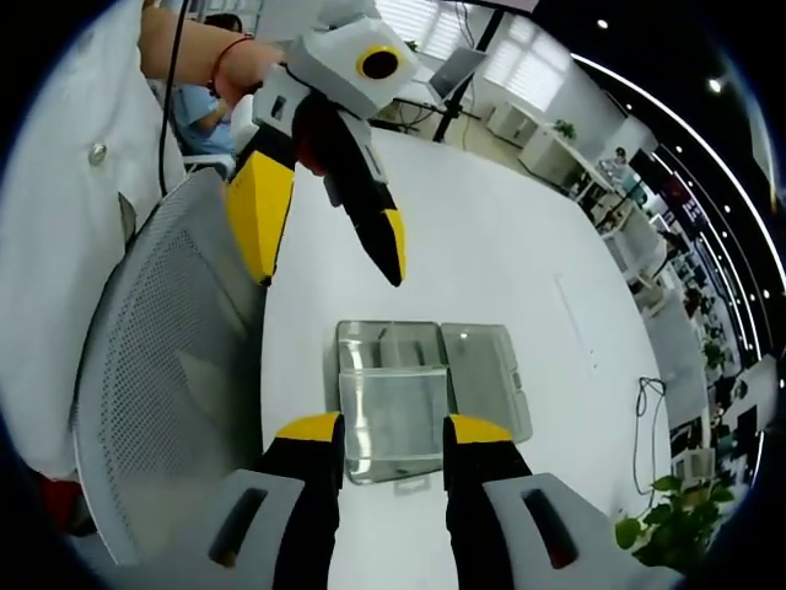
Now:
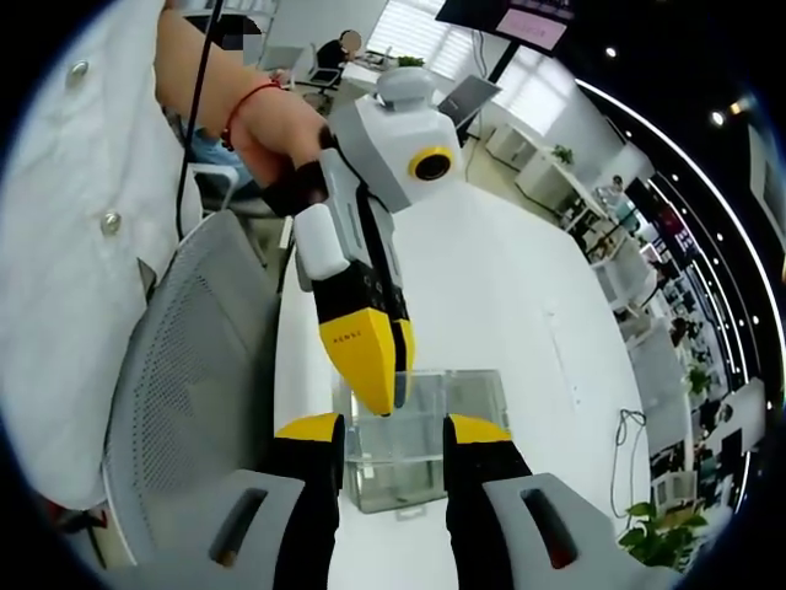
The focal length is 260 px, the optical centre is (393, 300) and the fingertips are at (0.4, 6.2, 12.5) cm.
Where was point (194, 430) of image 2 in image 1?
[175, 390]
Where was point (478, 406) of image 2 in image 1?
[485, 362]
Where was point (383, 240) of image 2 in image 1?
[360, 144]
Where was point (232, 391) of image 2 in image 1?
[220, 355]
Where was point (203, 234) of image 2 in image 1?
[186, 188]
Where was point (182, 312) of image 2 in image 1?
[165, 261]
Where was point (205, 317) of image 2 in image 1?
[190, 272]
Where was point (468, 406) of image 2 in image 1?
[473, 362]
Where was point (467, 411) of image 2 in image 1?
[471, 371]
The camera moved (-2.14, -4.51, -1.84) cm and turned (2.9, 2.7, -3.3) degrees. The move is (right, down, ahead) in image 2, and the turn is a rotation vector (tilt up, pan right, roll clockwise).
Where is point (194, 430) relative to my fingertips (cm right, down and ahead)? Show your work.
Match in image 1: (175, 390)
Lens distortion: too large to triangulate
Estimated depth ≈ 16.0 cm
Right of the camera ≈ -17.9 cm
Down from the camera ≈ 11.7 cm
Offset = (right, down, depth) - fingertips = (-17.9, 11.7, 16.0) - (0.4, 6.2, 12.5) = (-18.3, 5.5, 3.5) cm
Between the fingers? no
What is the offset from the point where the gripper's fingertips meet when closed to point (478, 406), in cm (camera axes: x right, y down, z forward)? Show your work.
Match in image 1: (485, 362)
Lens distortion: too large to triangulate
Estimated depth ≈ 33.2 cm
Right of the camera ≈ 12.0 cm
Down from the camera ≈ 15.0 cm
Offset = (right, down, depth) - fingertips = (12.0, 15.0, 33.2) - (0.4, 6.2, 12.5) = (11.6, 8.8, 20.7) cm
Between the fingers? no
